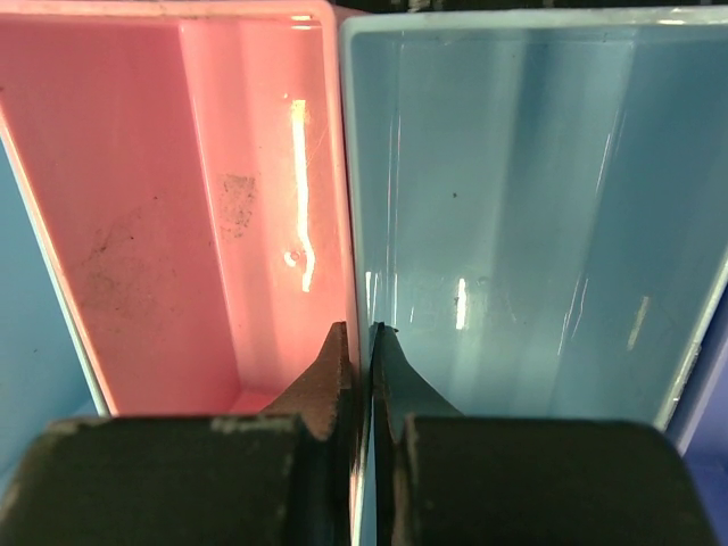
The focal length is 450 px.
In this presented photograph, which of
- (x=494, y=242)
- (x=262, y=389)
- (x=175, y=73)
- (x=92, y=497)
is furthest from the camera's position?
(x=262, y=389)

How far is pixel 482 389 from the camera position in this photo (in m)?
0.218

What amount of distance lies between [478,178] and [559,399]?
113 millimetres

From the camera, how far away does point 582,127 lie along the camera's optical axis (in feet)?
0.514

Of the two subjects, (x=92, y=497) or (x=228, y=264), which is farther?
(x=228, y=264)

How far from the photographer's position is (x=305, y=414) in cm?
7.8

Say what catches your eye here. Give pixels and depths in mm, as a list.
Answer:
- pink bin (172, 205): 167 mm
- light blue bin (535, 216): 177 mm

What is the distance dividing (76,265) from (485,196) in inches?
5.64

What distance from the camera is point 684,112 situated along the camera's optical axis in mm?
136

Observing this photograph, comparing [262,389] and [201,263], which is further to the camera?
[262,389]

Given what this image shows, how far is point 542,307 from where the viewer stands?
19.3cm

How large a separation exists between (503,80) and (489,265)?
0.240ft

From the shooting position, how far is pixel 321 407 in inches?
3.22

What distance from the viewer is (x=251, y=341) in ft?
0.696

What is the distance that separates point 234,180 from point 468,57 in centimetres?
9.8

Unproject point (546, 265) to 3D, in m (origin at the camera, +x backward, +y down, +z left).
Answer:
(-0.186, -0.005, -0.074)

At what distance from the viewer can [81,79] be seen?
0.130 m

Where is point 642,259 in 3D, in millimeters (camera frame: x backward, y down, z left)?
(-158, -6, -98)
